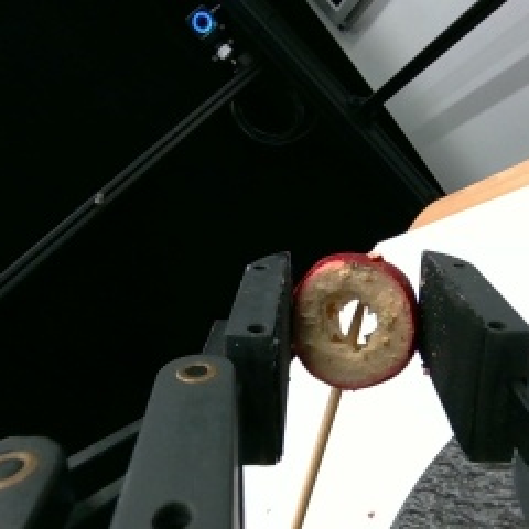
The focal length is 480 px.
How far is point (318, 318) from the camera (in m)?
0.092
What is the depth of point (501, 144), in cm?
158.3
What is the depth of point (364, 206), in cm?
158.7
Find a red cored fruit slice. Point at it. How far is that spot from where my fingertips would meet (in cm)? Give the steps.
Where the fingertips would meet: pixel (354, 292), depth ≈ 11.2 cm
Red cored fruit slice: pixel (351, 276), depth ≈ 9.0 cm
Ahead = object depth − fingertip depth = 9.0 − 11.2 = -2.2 cm
Right of the fingertips ≈ -0.2 cm
Down from the fingertips ≈ -0.4 cm
Distance = √(ahead² + right² + down²) = √((-2.2)² + (-0.2)² + (-0.4)²) = 2.2 cm
